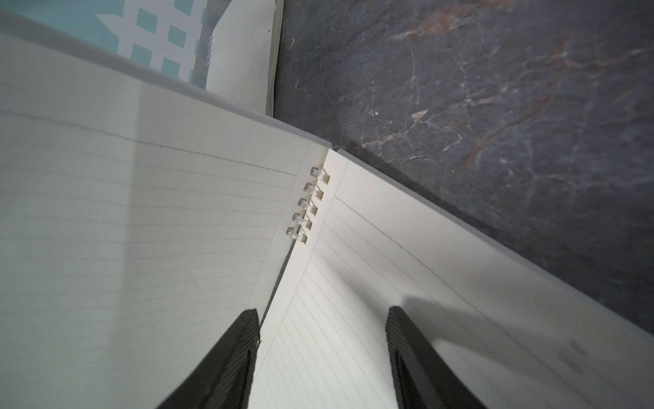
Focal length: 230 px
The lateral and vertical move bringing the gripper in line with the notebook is 6.7 cm left and 4.8 cm up.
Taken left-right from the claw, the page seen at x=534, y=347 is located 6.4 cm right.
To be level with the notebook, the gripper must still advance 2.3 cm.
